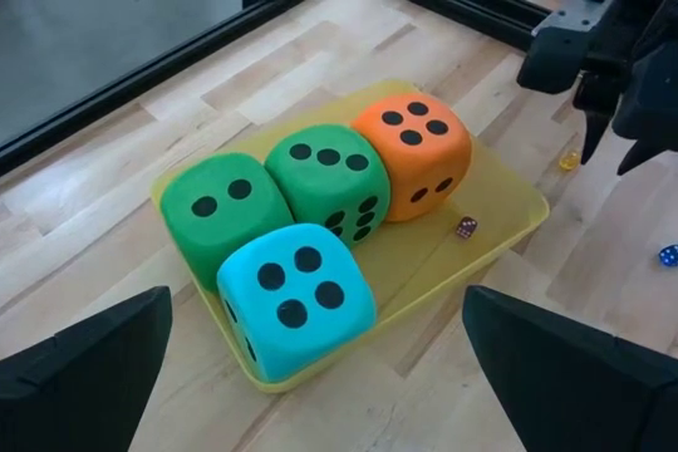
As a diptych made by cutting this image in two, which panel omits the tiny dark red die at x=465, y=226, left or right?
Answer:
left
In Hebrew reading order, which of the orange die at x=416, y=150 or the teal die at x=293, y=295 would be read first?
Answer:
the orange die
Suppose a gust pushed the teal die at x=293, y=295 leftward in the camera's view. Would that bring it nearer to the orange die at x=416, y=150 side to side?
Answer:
no
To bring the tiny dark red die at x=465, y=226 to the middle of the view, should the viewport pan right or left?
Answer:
right
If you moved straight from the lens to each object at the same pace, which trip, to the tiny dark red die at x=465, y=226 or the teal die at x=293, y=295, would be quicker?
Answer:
the teal die
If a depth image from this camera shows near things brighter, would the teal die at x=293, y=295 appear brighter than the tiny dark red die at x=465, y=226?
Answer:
yes
